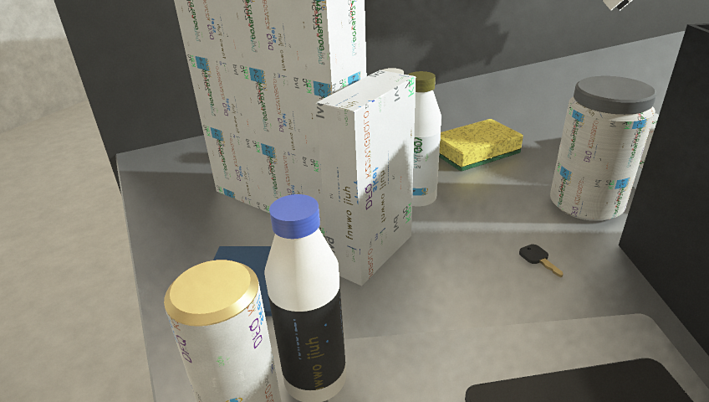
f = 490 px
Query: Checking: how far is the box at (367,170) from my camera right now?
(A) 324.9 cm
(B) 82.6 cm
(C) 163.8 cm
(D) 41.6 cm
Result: D
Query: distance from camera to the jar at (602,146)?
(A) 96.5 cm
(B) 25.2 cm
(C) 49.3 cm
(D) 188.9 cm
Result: C
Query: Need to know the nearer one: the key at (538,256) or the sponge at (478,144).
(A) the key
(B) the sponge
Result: A
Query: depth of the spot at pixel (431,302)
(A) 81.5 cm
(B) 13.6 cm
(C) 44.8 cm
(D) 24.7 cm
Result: C
